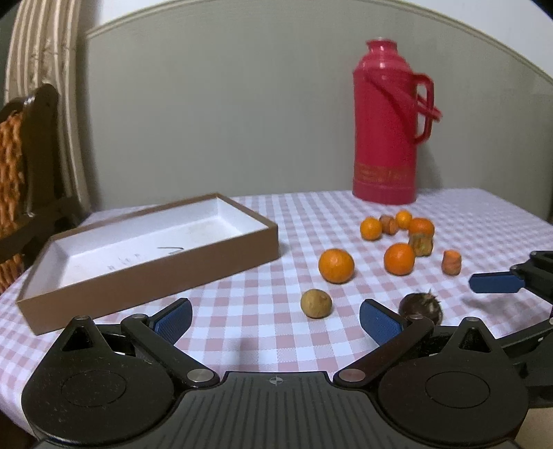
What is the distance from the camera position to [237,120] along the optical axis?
567mm

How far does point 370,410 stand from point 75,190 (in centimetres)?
78.2

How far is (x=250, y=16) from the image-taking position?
0.46 meters

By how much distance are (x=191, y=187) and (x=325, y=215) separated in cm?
35.7

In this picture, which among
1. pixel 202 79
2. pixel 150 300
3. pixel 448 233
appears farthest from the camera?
pixel 202 79

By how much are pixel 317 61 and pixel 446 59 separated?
40.7 centimetres

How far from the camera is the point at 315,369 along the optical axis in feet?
0.57

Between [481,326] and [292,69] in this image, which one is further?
[292,69]

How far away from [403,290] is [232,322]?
179mm

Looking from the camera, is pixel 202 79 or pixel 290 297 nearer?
pixel 290 297

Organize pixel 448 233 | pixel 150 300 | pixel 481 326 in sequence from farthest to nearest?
pixel 448 233
pixel 150 300
pixel 481 326

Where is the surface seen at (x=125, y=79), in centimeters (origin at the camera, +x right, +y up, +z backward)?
(-39.4, 41.4, -49.6)

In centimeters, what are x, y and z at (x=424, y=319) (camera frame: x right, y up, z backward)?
(6.1, -3.4, -9.0)

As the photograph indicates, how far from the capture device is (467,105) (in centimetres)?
54.3

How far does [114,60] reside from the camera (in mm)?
466

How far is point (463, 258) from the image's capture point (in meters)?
0.29

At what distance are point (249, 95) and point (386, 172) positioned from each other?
0.36 metres

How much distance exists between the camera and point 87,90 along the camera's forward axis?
1.607ft

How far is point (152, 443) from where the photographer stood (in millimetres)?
34

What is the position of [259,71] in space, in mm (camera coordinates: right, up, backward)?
(-40, 396, -520)

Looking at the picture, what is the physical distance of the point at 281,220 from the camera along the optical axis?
45.4 centimetres

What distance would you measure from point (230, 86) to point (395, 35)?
0.47m

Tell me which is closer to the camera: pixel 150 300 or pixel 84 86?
pixel 150 300
